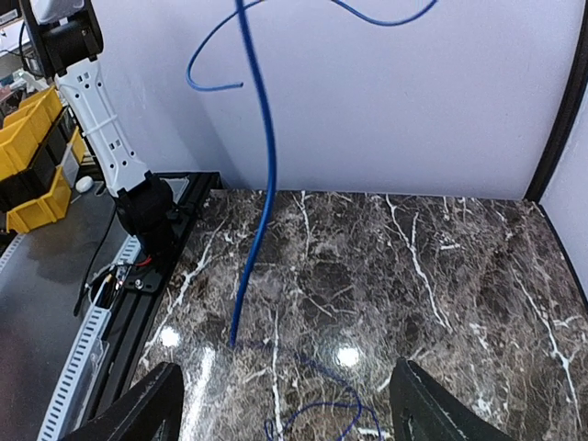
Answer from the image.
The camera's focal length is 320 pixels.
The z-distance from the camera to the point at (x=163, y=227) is 18.9 inches.
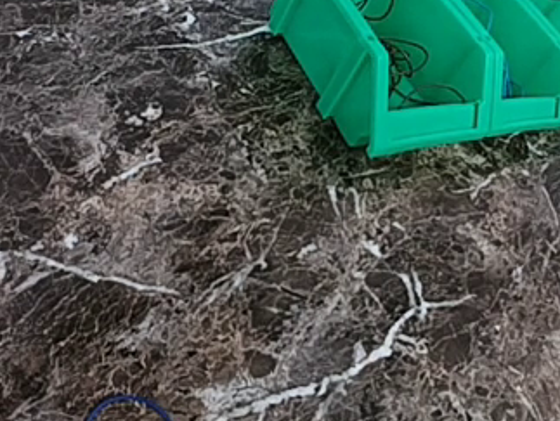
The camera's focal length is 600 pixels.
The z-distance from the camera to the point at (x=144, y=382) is 10.7 inches.
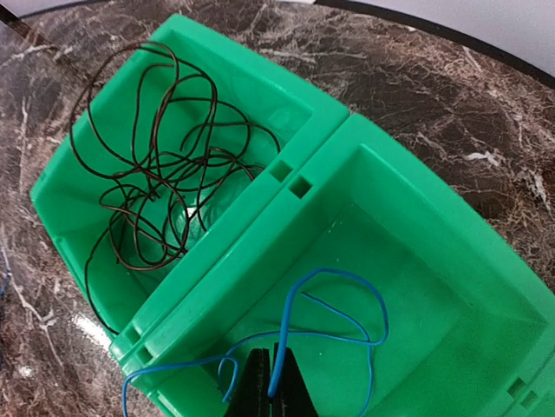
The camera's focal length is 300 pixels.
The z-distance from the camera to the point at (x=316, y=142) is 4.1 inches.
